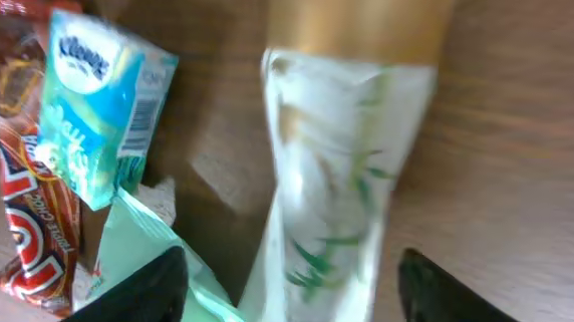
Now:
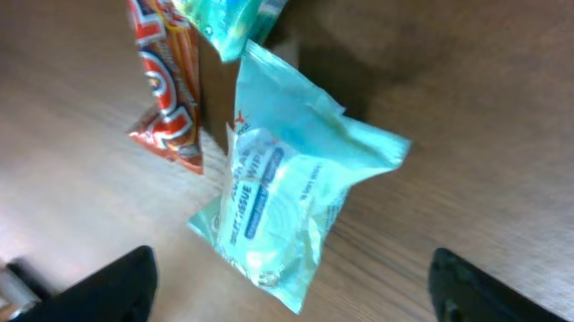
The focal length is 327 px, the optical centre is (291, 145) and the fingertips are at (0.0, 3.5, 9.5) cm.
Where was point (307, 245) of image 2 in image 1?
out of view
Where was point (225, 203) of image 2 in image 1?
out of view
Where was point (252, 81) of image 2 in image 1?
[119, 228]
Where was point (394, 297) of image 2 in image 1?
out of view
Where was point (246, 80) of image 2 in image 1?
[113, 227]
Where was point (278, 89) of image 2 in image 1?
[143, 237]
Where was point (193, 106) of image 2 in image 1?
[66, 253]
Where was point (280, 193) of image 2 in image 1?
out of view
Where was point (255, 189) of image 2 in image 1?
out of view
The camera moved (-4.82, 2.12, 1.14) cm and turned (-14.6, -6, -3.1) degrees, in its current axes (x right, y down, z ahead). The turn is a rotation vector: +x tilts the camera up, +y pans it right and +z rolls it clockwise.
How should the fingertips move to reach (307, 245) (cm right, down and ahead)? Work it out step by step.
In image 1: out of view, so can't triangulate
Depth ≈ 15.3 cm
Right of the camera = (x - centre x) × depth / focal length = (307 - 291) × 15.3 / 327 = 0.7 cm
Down from the camera = (y - centre y) × depth / focal length = (245 - 145) × 15.3 / 327 = 4.7 cm
Offset = (right, down, depth) - fingertips = (0.7, 4.7, 15.3) - (0.0, 3.5, 9.5) = (0.7, 1.2, 5.8) cm
Is that point where the fingertips would close? no
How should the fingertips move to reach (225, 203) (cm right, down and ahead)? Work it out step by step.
In image 1: out of view, so can't triangulate
Depth ≈ 15.2 cm
Right of the camera = (x - centre x) × depth / focal length = (225 - 291) × 15.2 / 327 = -3.1 cm
Down from the camera = (y - centre y) × depth / focal length = (203 - 145) × 15.2 / 327 = 2.7 cm
Offset = (right, down, depth) - fingertips = (-3.1, 2.7, 15.2) - (0.0, 3.5, 9.5) = (-3.1, -0.8, 5.7) cm
Is that point where the fingertips would close? no
